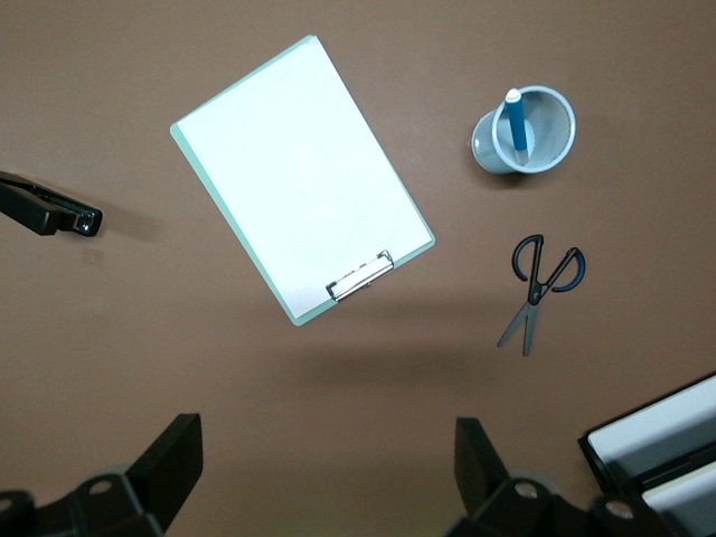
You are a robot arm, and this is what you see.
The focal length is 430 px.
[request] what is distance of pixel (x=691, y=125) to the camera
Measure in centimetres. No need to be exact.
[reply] 55 centimetres
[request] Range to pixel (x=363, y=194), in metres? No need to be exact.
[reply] 0.56 metres
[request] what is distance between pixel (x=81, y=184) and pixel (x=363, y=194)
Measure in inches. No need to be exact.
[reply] 15 inches
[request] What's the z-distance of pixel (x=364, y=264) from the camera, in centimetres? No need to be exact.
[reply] 57 centimetres
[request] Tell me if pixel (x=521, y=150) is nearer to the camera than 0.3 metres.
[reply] No
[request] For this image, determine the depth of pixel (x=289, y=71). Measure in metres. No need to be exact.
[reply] 0.55 metres
